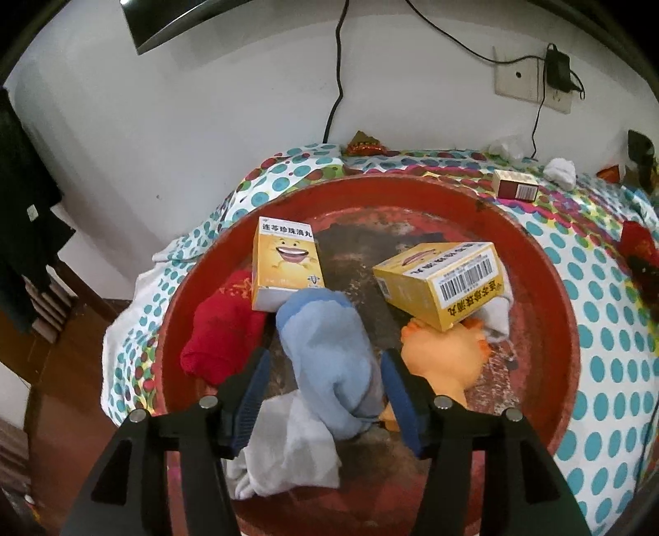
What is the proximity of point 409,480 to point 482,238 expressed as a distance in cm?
21.5

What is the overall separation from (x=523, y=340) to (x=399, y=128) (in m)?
0.349

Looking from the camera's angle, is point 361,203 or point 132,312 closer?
point 361,203

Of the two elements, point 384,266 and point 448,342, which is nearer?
point 448,342

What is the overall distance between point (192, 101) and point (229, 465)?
0.514m

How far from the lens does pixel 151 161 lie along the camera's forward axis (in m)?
0.424

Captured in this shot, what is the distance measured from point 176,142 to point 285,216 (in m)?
0.356

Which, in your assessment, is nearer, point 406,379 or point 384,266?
point 406,379

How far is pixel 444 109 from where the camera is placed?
0.291 metres

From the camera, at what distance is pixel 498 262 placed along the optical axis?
11.4cm

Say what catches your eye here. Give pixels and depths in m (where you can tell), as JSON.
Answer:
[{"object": "basin", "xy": [547, 289]}, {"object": "tilted yellow box", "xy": [444, 285], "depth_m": 0.111}, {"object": "grey sock", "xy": [288, 450], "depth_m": 0.103}, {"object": "blue sock", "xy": [325, 351], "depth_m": 0.129}, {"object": "orange toy", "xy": [444, 355], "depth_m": 0.120}]

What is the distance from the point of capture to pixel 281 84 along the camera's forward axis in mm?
301

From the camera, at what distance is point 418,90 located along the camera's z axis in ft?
0.911

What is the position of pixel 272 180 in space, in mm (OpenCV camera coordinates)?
(-73, -143, 323)

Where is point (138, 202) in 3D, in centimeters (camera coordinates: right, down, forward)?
(-51.3, -22.5, 52.8)

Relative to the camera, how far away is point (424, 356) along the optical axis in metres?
0.125

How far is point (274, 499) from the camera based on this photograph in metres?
0.117

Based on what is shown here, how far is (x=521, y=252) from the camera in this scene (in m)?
0.168
